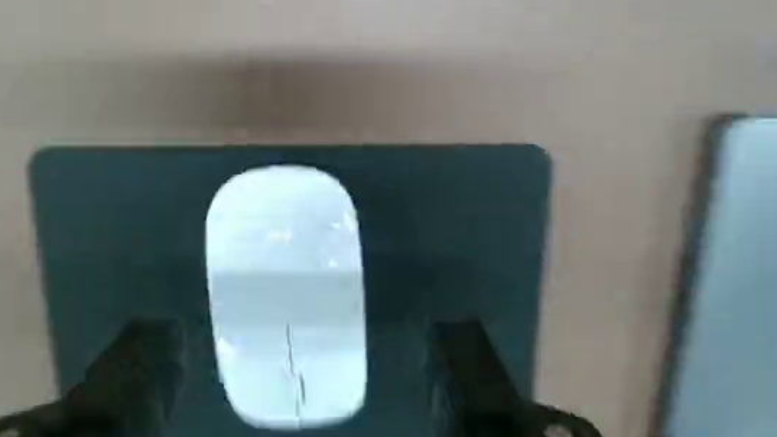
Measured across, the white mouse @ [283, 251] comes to 5.7 cm.
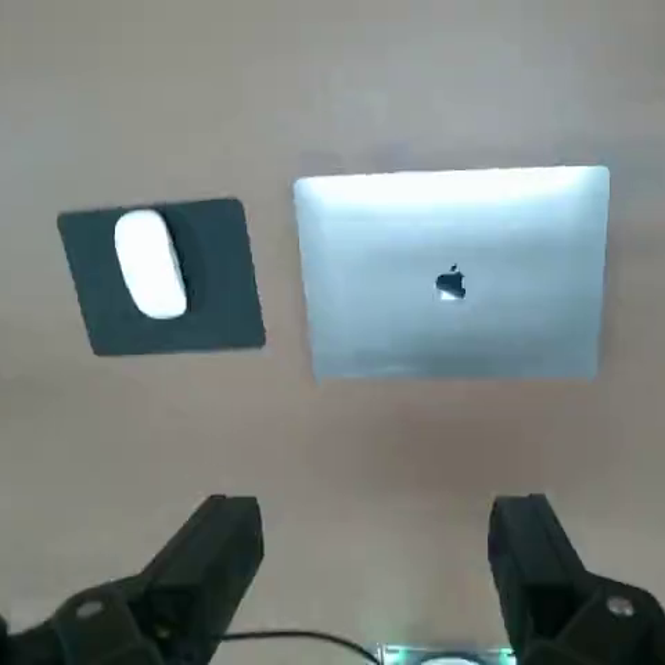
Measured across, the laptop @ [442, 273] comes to 21.3 cm.
